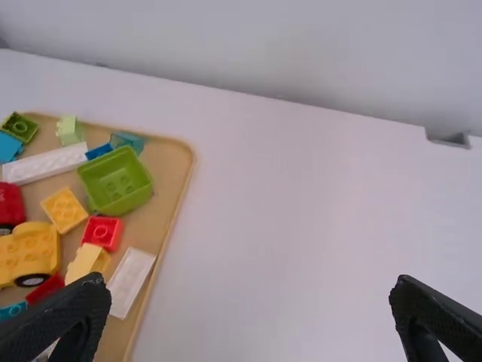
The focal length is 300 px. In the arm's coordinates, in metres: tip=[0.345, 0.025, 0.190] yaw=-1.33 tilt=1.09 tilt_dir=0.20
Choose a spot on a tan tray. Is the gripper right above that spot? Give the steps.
Tan tray: pixel (171, 161)
Going straight down, the gripper lands at: (233, 359)
Gap right in the picture ≈ -0.087 m
Gap up in the picture ≈ 0.223 m
Picture right, in the arm's axes = (cos(yaw), sin(yaw)) = (cos(-1.33), sin(-1.33)) = (0.238, -0.971)
Picture up, in the arm's axes = (-sin(yaw), cos(yaw)) = (0.971, 0.238)
Move = gap right · picture right + gap up · picture up = -0.087 · (0.238, -0.971) + 0.223 · (0.971, 0.238) = (0.196, 0.138) m
Goal = tip + move = (0.345, 0.025) + (0.196, 0.138) = (0.541, 0.163) m
Length of the move = √(0.196² + 0.138²) = 0.240 m
Lined up (within 0.02 m)? 0.240 ≥ 0.02, so no
